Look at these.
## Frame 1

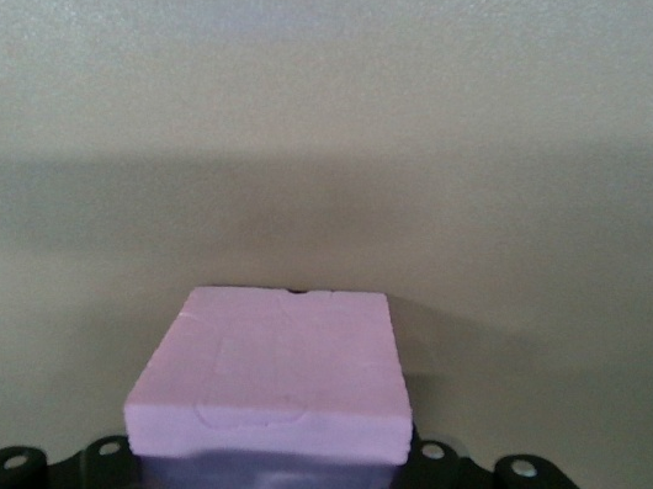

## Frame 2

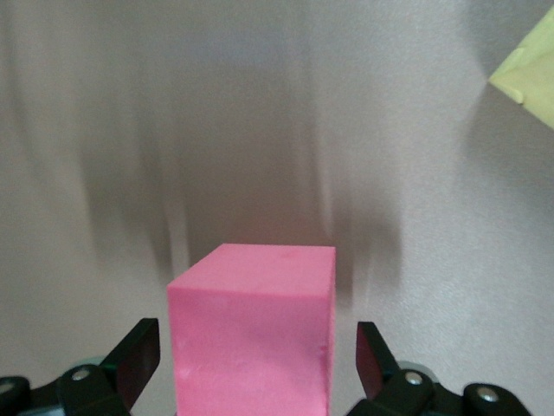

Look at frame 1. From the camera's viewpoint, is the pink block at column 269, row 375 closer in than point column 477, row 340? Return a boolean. true
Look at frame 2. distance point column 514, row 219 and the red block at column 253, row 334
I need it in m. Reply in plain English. Around 0.125 meters.
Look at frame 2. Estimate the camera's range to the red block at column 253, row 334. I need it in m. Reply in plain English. Roughly 0.113 meters from the viewpoint.
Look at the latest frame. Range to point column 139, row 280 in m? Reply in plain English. Looks like 0.190 meters.
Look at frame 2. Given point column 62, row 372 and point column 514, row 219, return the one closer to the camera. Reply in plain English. Pretty sure it's point column 514, row 219.
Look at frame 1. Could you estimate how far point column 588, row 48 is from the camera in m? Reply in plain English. Roughly 0.124 meters.
